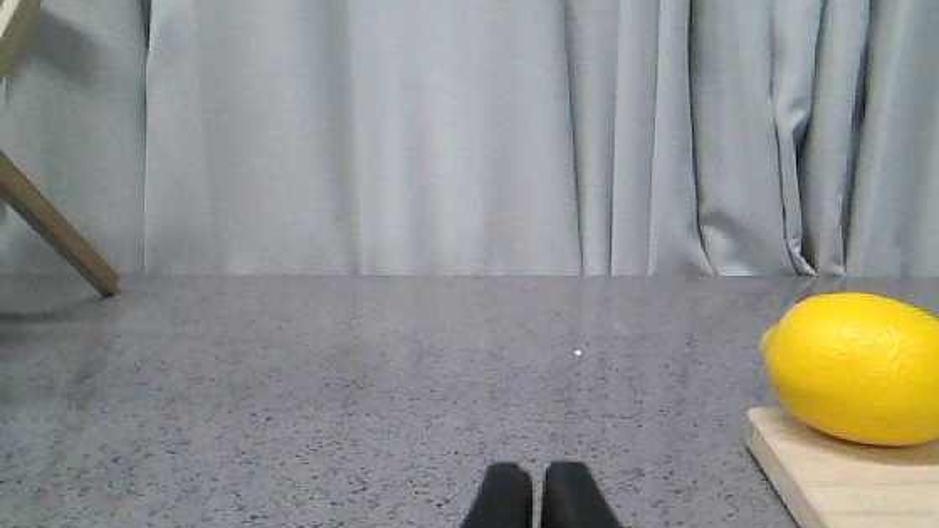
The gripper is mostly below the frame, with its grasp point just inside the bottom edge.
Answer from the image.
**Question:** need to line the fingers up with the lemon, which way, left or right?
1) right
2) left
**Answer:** 1)

